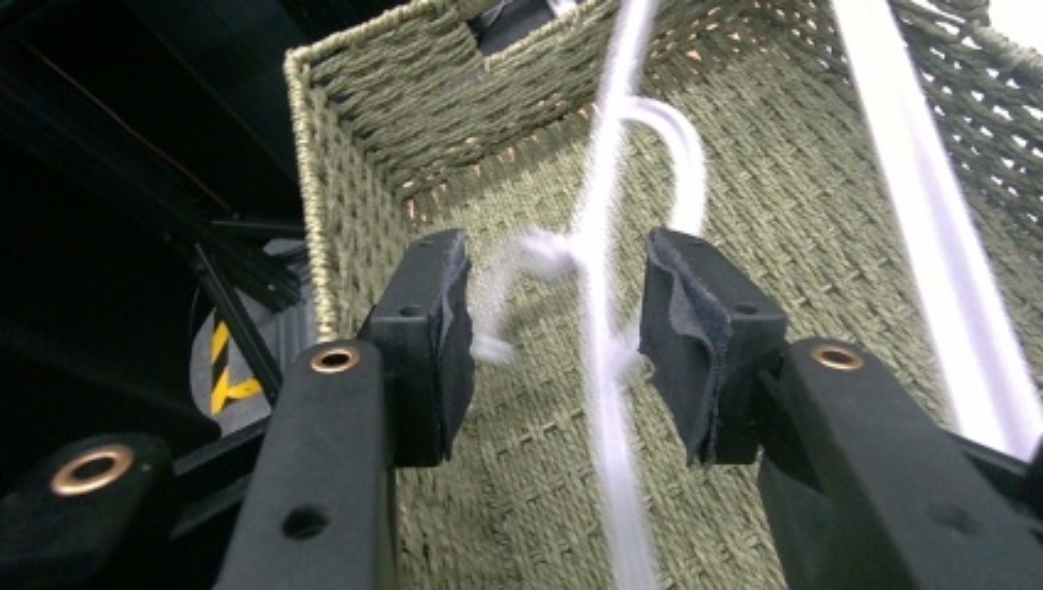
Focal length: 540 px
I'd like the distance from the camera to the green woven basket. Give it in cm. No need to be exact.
33 cm
